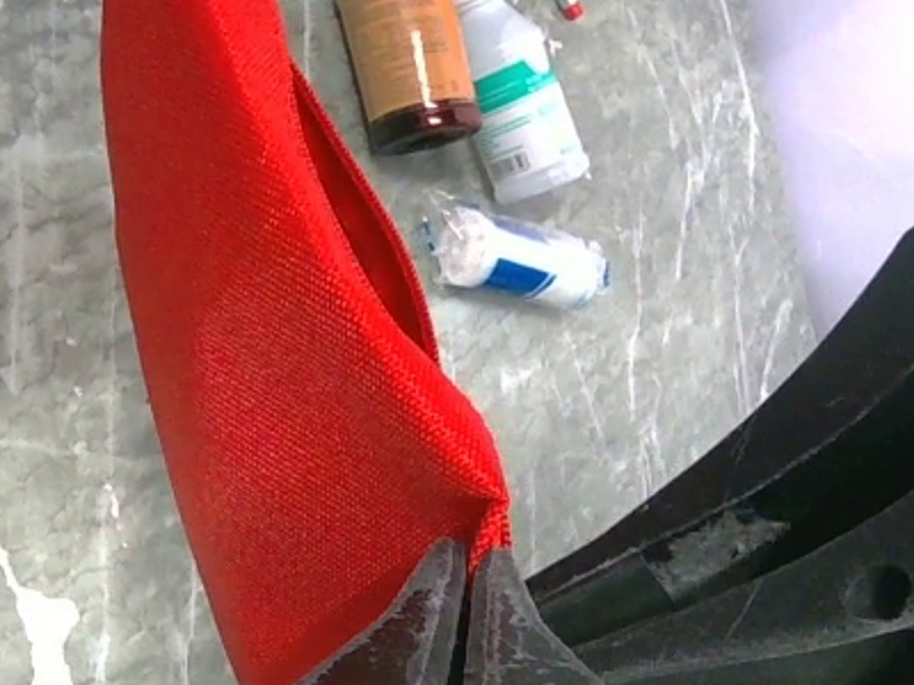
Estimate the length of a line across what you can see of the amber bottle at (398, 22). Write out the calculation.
True span ≈ 4.2 cm
Endpoints: (346, 35), (453, 9)
Span in pixels = sqrt((453 - 346)^2 + (35 - 9)^2) = 110 px
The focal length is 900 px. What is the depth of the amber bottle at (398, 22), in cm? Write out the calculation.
Depth = focal length * true span / span in pixels = 900 * 4.2 / 110 = 34.4 cm
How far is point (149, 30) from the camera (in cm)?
16.9
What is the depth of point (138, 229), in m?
0.175
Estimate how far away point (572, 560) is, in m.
0.165
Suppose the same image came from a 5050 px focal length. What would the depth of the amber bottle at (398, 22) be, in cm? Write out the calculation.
Depth = focal length * true span / span in pixels = 5050 * 4.2 / 110 = 192.8 cm
